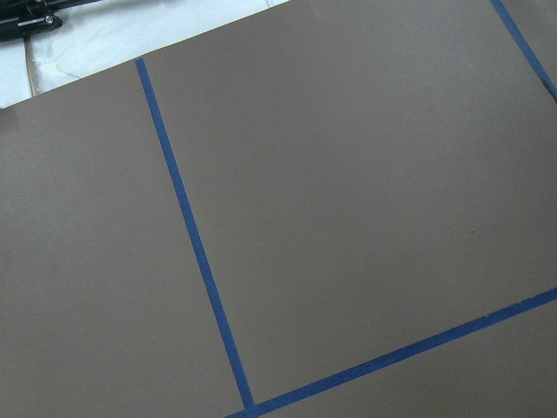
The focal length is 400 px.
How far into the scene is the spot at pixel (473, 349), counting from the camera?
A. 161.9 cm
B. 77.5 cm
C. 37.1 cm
C. 37.1 cm

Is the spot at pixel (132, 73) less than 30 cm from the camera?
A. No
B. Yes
A. No

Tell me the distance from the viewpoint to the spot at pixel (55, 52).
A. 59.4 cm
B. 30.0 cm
A. 59.4 cm

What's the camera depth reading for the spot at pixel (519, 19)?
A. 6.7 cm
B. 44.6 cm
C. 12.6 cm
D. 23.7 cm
B. 44.6 cm

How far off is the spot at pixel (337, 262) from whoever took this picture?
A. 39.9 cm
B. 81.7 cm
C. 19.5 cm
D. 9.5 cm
A. 39.9 cm

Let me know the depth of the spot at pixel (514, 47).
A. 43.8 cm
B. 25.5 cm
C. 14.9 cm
A. 43.8 cm

